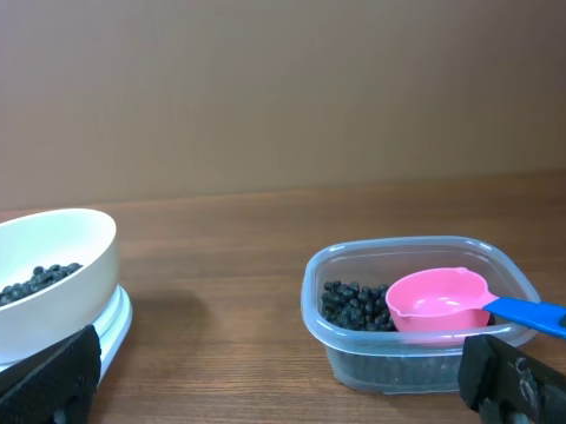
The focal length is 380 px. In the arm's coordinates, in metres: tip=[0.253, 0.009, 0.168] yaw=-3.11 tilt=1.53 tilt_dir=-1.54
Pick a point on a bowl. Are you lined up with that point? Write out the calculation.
Bowl: at (14, 283)
Where the gripper would land, going straight down: below the image
Error right in the image ≈ -0.287 m
Error up in the image ≈ 0.233 m
Image right, in the arm's axes = (cos(yaw), sin(yaw)) = (cos(-3.11), sin(-3.11)) = (-1.000, -0.032)
Image up, in the arm's axes = (-sin(yaw), cos(yaw)) = (0.032, -1.000)
Move = error right × image right + error up × image up = -0.287 × (-1.000, -0.032) + 0.233 × (0.032, -1.000) = (0.294, -0.224) m
Target = tip + move = (0.253, 0.009) + (0.294, -0.224) = (0.547, -0.215) m
Distance to move = √(0.294² + (-0.224)²) = 0.370 m
Lined up (within 0.02 m)? 0.370 ≥ 0.02, so no
